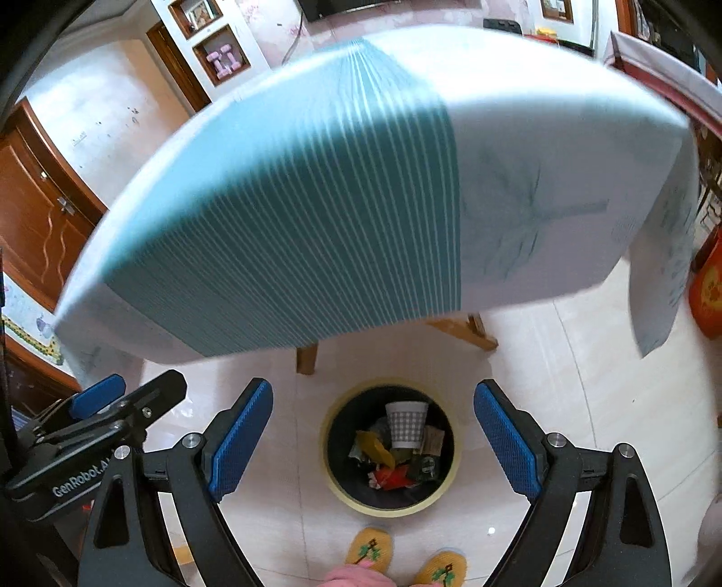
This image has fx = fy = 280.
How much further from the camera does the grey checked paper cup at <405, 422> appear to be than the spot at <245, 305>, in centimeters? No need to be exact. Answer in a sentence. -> The grey checked paper cup at <405, 422> is more remote from the camera than the spot at <245, 305> by 33 cm.
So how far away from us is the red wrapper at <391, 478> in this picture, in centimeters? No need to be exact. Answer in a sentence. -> From where the picture was taken, the red wrapper at <391, 478> is about 49 cm away.
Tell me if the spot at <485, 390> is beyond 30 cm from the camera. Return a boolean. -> False
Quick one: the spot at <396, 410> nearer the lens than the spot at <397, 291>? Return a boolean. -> False
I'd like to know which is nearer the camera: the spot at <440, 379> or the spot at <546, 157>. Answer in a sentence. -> Between the spot at <440, 379> and the spot at <546, 157>, the lens is nearest to the spot at <546, 157>.
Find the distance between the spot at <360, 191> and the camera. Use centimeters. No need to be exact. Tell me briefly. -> The spot at <360, 191> sits 11 cm from the camera.
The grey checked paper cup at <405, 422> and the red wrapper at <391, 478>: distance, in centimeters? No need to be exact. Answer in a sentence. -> distance from the grey checked paper cup at <405, 422> to the red wrapper at <391, 478> is roughly 13 cm
